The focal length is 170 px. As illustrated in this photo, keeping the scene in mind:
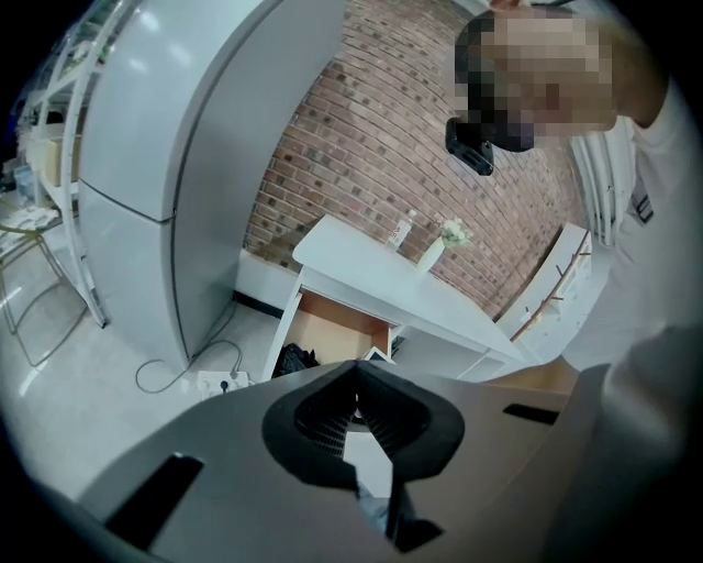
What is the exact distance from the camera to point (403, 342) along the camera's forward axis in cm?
105.8

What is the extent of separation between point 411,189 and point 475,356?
0.863 meters

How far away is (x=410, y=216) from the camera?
2.323 feet

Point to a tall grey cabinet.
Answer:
(166, 165)

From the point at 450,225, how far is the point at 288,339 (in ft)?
2.731

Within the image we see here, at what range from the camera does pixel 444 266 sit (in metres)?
0.998

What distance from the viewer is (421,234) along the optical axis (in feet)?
2.901

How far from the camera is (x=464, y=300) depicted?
898 millimetres

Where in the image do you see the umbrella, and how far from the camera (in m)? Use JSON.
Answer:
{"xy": [294, 360], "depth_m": 0.327}

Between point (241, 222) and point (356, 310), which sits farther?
point (241, 222)

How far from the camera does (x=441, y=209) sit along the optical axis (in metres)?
0.817

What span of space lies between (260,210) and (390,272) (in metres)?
0.715

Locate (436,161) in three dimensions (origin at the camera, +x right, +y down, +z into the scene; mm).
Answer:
(431, -608, 687)

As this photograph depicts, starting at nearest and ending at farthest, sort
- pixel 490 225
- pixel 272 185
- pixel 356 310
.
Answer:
pixel 356 310
pixel 272 185
pixel 490 225

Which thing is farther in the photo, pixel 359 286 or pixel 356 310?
pixel 356 310

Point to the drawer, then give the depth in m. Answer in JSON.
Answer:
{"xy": [331, 330], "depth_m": 0.496}

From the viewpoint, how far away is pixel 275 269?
0.877 meters

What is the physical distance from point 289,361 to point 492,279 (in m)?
1.472

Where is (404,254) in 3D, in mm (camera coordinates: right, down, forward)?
(307, -150, 939)

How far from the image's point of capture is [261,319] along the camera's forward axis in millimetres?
950
